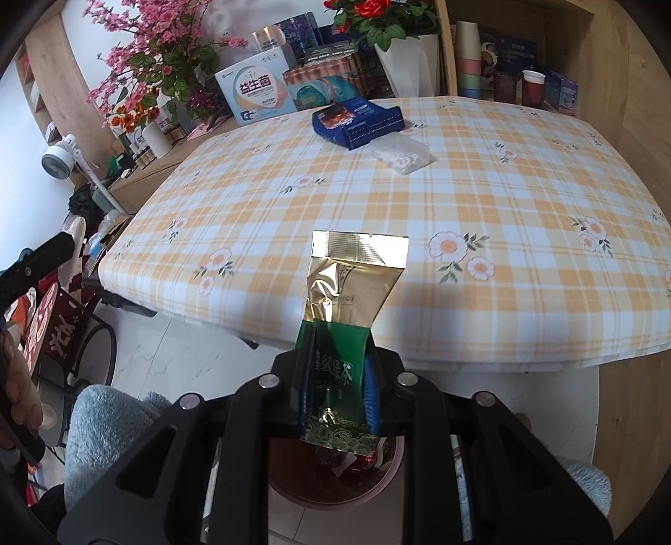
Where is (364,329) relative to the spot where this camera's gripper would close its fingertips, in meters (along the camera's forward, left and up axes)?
(-0.019, -0.011, 0.010)

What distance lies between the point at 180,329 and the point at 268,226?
33.53 inches

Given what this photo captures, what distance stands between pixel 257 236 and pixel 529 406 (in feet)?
2.44

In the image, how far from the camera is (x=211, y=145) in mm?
660

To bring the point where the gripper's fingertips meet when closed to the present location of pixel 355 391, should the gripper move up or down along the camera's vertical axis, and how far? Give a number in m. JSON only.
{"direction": "down", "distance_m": 0.018}

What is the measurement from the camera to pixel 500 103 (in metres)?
0.43

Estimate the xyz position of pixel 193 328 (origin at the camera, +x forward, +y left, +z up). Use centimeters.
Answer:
(88.7, 56.1, -23.3)

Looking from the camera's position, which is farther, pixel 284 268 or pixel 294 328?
pixel 284 268

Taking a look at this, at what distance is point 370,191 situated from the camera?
0.31 metres

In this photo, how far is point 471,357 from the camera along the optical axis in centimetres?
18.0

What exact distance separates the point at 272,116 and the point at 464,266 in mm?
805

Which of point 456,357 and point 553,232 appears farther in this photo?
point 553,232

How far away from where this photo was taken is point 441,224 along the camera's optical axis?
25.3 cm

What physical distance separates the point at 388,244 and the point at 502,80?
27.58 inches

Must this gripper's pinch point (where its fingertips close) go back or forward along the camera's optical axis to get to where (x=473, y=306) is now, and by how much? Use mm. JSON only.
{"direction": "forward", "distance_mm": 63}

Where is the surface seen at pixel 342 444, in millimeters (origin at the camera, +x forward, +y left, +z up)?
(99, -3, -80)

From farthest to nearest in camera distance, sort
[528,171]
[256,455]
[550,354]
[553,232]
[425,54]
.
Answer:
[425,54] → [528,171] → [553,232] → [550,354] → [256,455]

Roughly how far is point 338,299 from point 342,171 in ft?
0.92

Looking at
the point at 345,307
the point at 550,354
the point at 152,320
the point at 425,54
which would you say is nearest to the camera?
the point at 345,307

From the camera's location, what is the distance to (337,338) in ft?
0.37

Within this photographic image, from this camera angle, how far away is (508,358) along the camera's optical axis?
16.8cm

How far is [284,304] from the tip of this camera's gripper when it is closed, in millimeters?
124

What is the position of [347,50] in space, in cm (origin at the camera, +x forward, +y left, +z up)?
(56.2, -3.5, 64.6)

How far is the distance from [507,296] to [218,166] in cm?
58.7

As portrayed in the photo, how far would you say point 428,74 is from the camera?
0.48 meters

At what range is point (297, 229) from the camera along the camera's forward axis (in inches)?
11.84

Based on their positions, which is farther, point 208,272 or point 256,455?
point 208,272
